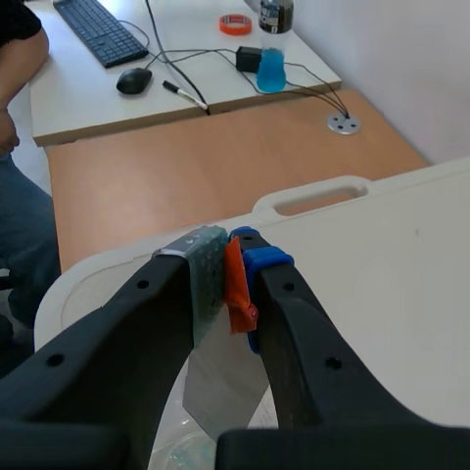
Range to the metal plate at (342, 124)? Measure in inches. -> 32.3in
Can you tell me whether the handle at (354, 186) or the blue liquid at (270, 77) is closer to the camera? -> the handle
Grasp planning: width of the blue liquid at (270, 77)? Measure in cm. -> 5.7cm
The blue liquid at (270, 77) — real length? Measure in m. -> 0.089m
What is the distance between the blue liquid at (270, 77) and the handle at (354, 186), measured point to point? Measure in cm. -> 54.3cm
